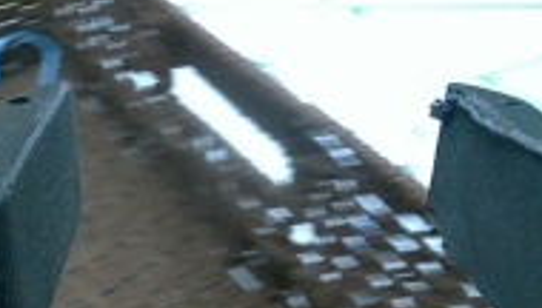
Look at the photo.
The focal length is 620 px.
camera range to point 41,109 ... 98 millimeters
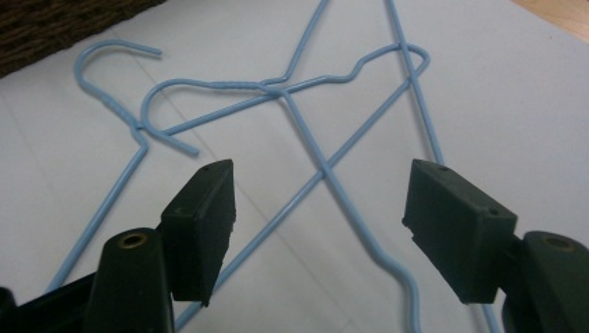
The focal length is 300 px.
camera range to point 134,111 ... 216 millimeters
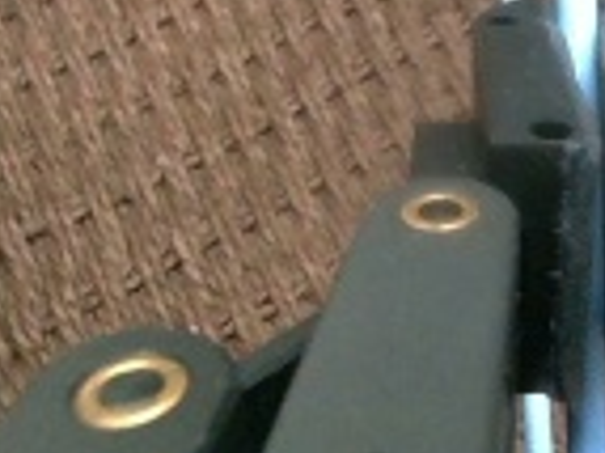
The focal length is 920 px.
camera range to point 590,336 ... 92 millimeters
